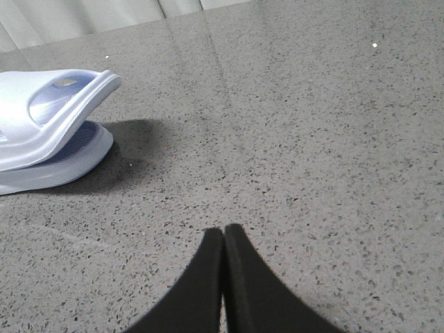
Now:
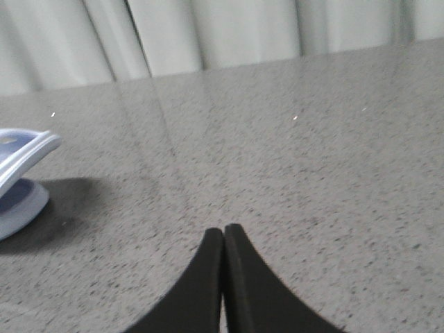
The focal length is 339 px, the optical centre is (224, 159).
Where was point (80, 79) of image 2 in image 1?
[129, 18]
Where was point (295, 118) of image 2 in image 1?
[375, 45]
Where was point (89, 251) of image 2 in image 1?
[159, 192]
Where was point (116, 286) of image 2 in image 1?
[191, 226]
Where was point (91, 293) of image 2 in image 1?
[167, 232]
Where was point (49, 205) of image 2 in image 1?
[115, 146]
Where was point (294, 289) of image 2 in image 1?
[388, 237]
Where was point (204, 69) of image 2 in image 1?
out of view
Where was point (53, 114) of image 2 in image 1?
[107, 56]
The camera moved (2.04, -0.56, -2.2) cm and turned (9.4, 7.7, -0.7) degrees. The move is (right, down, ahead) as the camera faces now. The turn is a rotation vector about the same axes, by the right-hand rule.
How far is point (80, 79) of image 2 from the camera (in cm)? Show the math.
In image 1: (129, 18)
Lens distortion: small
Corrected for the turn = (129, 18) rotated by (-9.4, -7.7, 0.7) degrees = (86, 73)
Disparity in x = 86 - 80 = 6 px, too small to triangulate
Depth by eye ≈ 67.1 cm
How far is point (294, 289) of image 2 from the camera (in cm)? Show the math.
In image 1: (388, 237)
Lens distortion: small
Corrected for the turn = (388, 237) rotated by (-9.4, -7.7, 0.7) degrees = (340, 294)
Disparity in x = 340 - 294 = 46 px
Pixels from centre = 340 - 224 = 116 px
Depth = (focal length · move right - pixels from centre · move ahead) / disparity = (339 · 2.04 - 116 · (-2.2)) / 46 = (691.56 - (-255.2)) / 46 = 946.76 / 46 = 20.6 cm
